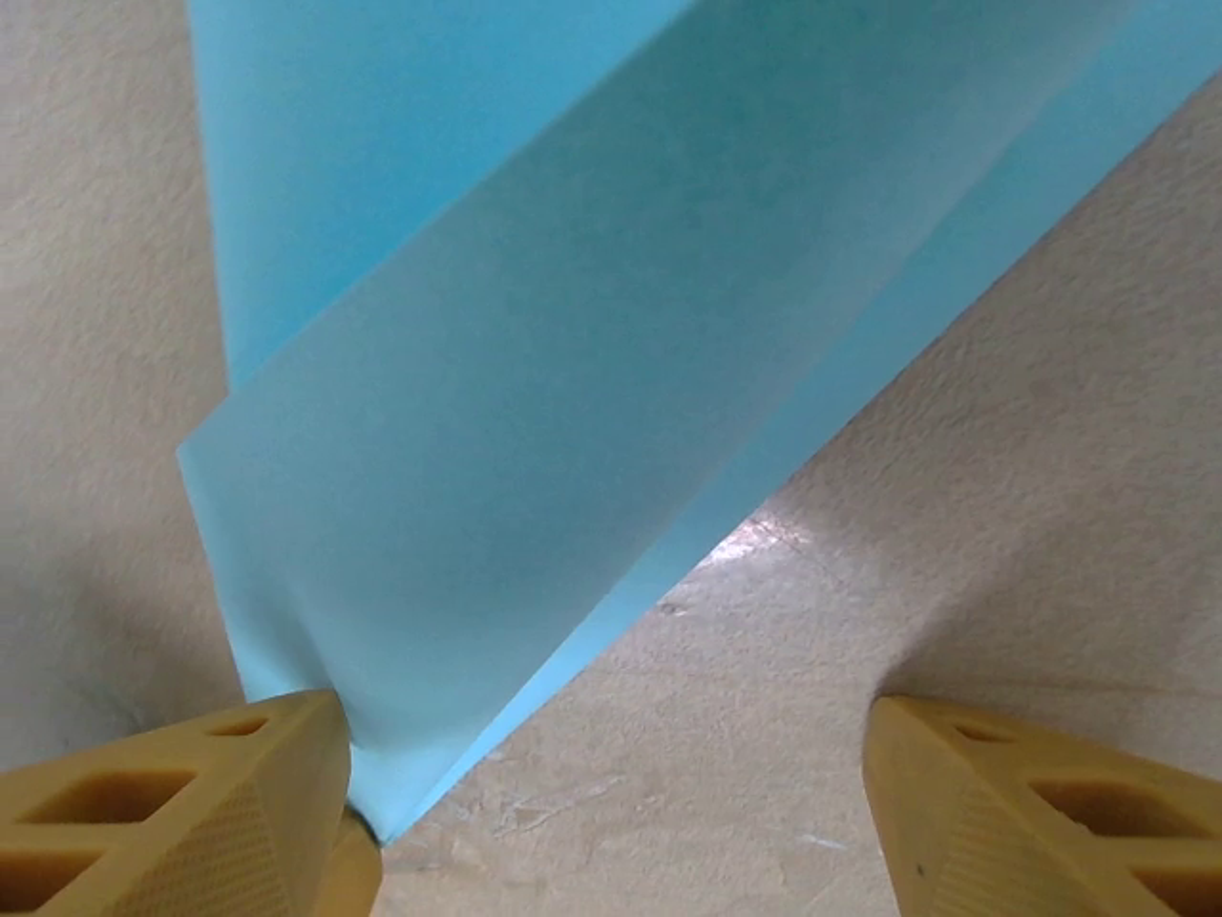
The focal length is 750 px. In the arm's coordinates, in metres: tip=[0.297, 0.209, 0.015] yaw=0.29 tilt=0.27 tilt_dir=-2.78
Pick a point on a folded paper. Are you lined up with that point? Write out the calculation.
Folded paper: pixel (573, 325)
Where the gripper would land: (626, 686)
Gap right in the image ≈ -0.004 m
Gap up in the image ≈ 0.051 m
Image right, in the arm's axes = (cos(yaw), sin(yaw)) = (cos(0.29), sin(0.29)) = (0.958, 0.286)
Image up, in the arm's axes = (-sin(yaw), cos(yaw)) = (-0.286, 0.958)
Move = gap right × image right + gap up × image up = -0.004 × (0.958, 0.286) + 0.051 × (-0.286, 0.958) = (-0.018, 0.048) m
New position = tip + move = (0.297, 0.209) + (-0.018, 0.048) = (0.279, 0.257) m
Length of the move = √((-0.018)² + 0.048²) = 0.051 m
Lined up (within 0.02 m)? 0.051 ≥ 0.02, so no
